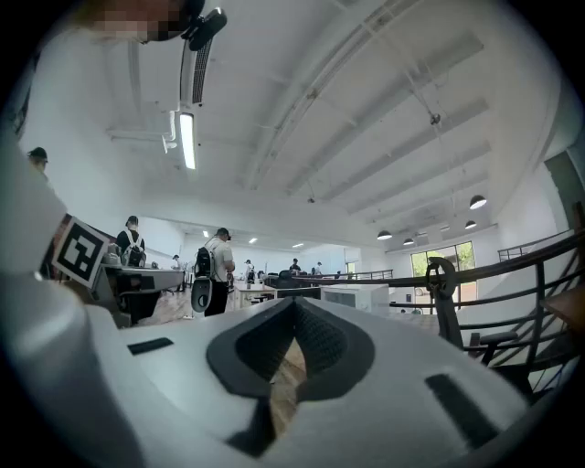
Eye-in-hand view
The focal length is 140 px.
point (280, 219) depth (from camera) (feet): 14
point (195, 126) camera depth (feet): 6
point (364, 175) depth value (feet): 12
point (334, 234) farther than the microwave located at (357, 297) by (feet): 14
